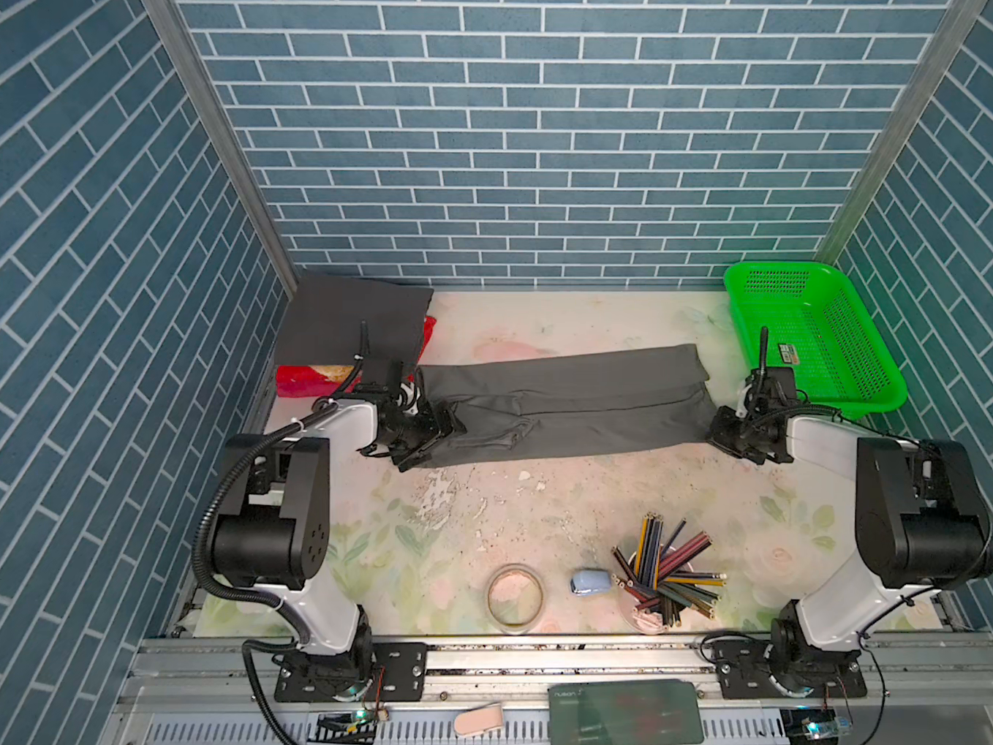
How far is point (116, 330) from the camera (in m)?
0.73
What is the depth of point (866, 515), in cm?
51.4
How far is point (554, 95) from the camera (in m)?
0.92
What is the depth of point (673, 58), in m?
0.88
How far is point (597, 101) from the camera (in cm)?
92.9
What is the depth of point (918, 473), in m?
0.54
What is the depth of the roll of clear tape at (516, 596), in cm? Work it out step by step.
Endpoints: (491, 572), (540, 621)
Physical size ≈ 9.9 cm
Apparent size = √((540 - 491)² + (621 - 572)²) = 69 px
Focal length ≈ 540 px
Distance = focal length × physical size / apparent size = 540 × 9.9 / 69 = 77.5 cm
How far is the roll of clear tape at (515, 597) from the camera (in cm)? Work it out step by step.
Endpoints: (492, 620), (538, 574)
Physical size ≈ 9.3 cm
Apparent size = √((538 - 492)² + (620 - 574)²) = 65 px
Distance = focal length × physical size / apparent size = 540 × 9.3 / 65 = 77.3 cm
